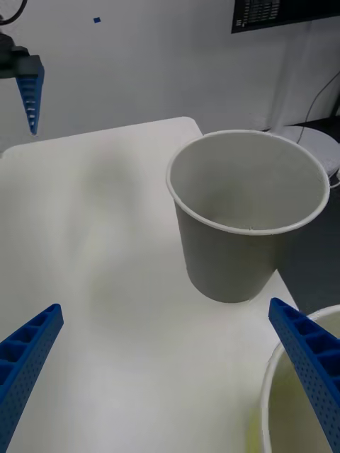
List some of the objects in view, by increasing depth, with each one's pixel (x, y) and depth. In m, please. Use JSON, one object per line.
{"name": "gray plastic bucket", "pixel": [240, 197], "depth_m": 0.511}
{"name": "black monitor", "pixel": [248, 14], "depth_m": 1.192}
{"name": "white round base", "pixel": [326, 150], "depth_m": 1.861}

